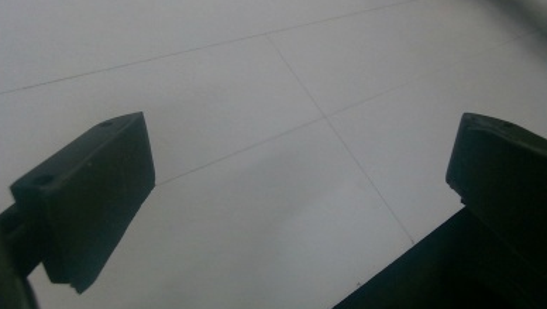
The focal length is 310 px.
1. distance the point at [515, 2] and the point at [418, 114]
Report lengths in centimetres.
Approx. 29.8cm
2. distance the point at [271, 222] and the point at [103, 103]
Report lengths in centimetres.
Approx. 12.9cm
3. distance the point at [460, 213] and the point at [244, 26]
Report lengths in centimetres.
Approx. 22.5cm
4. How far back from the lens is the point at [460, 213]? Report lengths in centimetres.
Approx. 21.9cm
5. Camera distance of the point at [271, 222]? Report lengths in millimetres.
Approx. 183mm
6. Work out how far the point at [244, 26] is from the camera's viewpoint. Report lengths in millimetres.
Approx. 260mm
